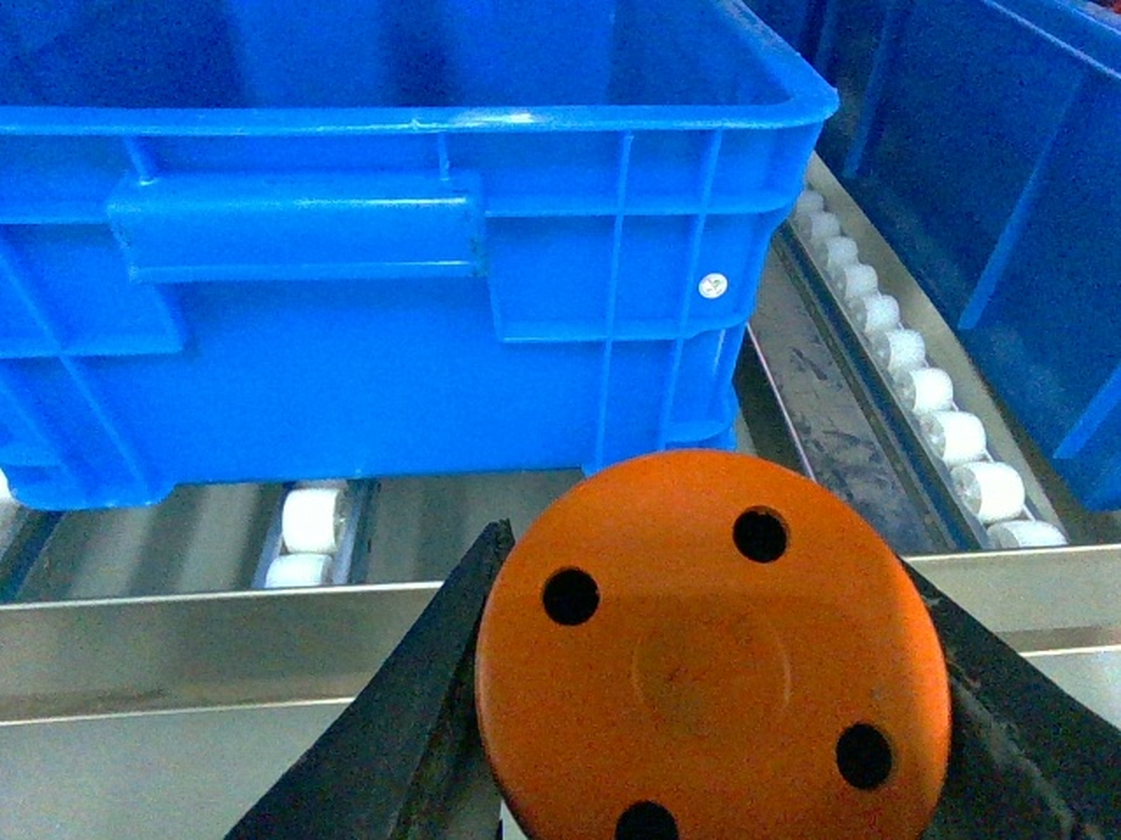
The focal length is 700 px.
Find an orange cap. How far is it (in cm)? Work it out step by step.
Pixel: (710, 655)
Edge pixels: (479, 645), (937, 645)
Span in pixels = 937 - 479 = 458 px
Physical span ≈ 4.4 cm
Distance = focal length × physical span / span in pixels = 700 × 4.4 / 458 = 6.7 cm
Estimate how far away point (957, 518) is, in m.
0.331
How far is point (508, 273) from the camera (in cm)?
21.7
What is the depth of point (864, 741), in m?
0.065
